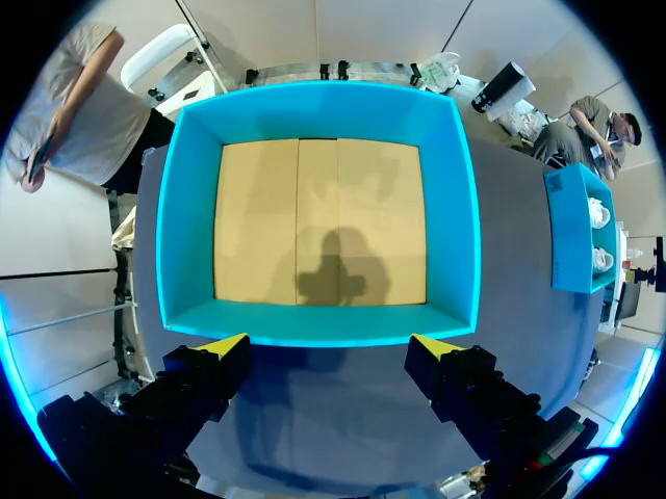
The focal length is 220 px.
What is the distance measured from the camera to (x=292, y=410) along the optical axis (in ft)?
1.123

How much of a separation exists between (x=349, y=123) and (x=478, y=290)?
0.289 m

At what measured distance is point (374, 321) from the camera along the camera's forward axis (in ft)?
0.844

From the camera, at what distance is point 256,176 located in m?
0.337

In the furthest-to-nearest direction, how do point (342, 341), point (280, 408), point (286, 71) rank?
point (286, 71), point (280, 408), point (342, 341)

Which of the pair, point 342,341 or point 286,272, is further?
point 286,272

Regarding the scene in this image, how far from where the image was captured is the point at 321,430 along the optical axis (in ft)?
1.124

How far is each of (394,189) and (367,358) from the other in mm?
286

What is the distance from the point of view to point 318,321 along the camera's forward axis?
259 mm

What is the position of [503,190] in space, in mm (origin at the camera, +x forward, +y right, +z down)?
(346, 364, -135)

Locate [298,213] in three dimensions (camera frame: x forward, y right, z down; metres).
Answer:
(0.338, -0.052, -0.064)

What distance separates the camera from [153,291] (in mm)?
341

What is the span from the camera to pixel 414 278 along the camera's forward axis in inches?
13.35

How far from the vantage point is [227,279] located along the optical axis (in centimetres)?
33.6

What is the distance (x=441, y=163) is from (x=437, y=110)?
0.258 feet

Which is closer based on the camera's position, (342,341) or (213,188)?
(342,341)

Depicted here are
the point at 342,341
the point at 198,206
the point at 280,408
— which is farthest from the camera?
the point at 280,408

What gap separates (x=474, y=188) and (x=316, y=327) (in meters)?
0.242

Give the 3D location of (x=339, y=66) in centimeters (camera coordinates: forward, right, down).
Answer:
(98.3, 5.3, -115.9)

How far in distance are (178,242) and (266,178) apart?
6.92 inches

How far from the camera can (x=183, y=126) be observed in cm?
21.1

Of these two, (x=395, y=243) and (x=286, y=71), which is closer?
(x=395, y=243)

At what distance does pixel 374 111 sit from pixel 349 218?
16.8 centimetres
